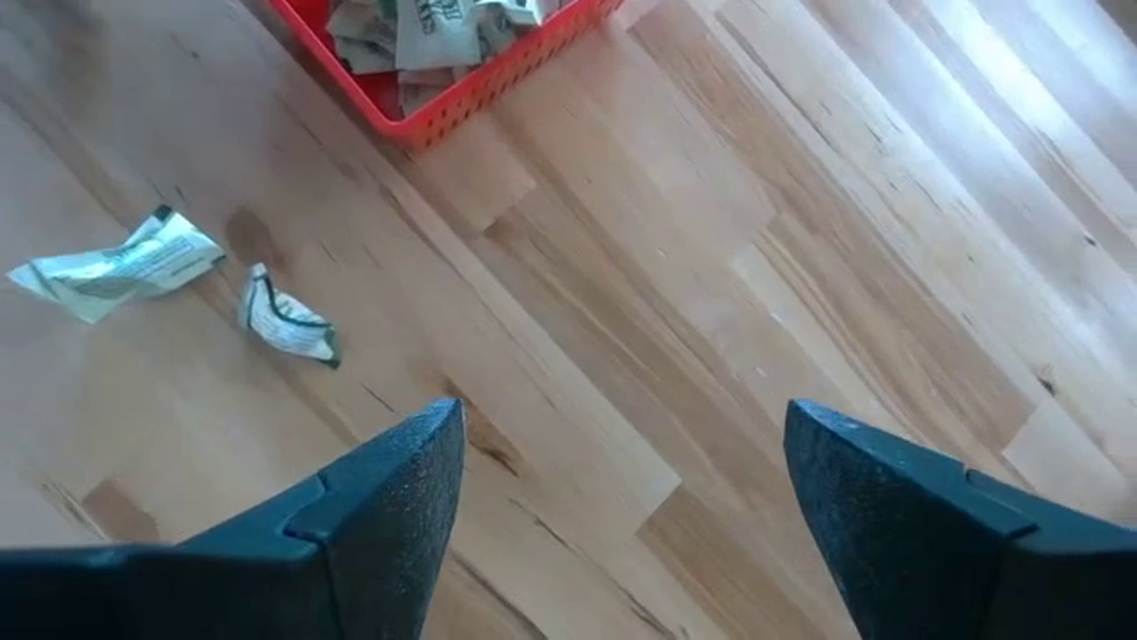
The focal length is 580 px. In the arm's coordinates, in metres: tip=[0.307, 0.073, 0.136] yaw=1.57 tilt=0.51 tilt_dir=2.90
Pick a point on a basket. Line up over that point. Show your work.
Basket: pixel (416, 132)
Spot straight below the gripper: (555, 410)
Error right in the image ≈ -0.059 m
Error up in the image ≈ 0.107 m
Image right, in the arm's axes = (cos(yaw), sin(yaw)) = (cos(1.57), sin(1.57)) = (0.001, 1.000)
Image up, in the arm's axes = (-sin(yaw), cos(yaw)) = (-1.000, 0.001)
Move = error right × image right + error up × image up = -0.059 × (0.001, 1.000) + 0.107 × (-1.000, 0.001) = (-0.107, -0.059) m
New position = tip + move = (0.307, 0.073) + (-0.107, -0.059) = (0.200, 0.014) m
Distance to move = √((-0.107)² + (-0.059)²) = 0.122 m
Lined up before moving (within 0.02 m)? 0.122 ≥ 0.02, so no
